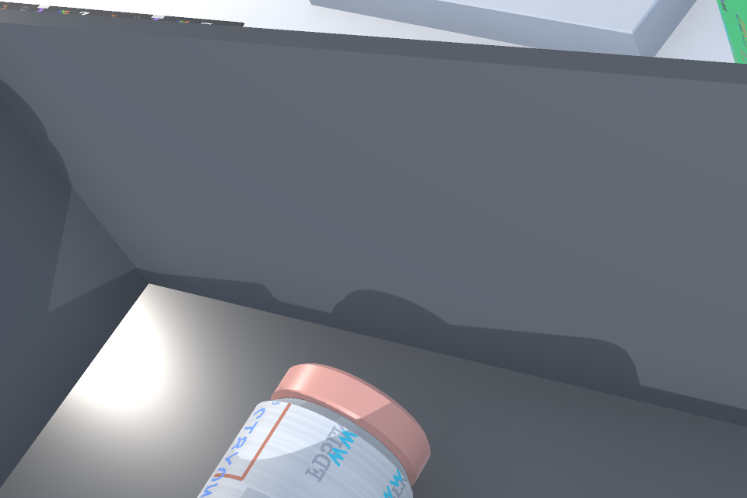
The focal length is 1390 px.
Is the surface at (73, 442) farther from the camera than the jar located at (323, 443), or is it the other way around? Depth comparison of the surface at (73, 442) and the jar located at (323, 443): the farther is the surface at (73, 442).
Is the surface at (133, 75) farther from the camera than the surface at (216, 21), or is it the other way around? Depth comparison of the surface at (133, 75) and the surface at (216, 21): the farther is the surface at (216, 21).
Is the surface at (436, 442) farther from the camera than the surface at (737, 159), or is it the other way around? Depth comparison of the surface at (436, 442) and the surface at (737, 159): the farther is the surface at (436, 442).
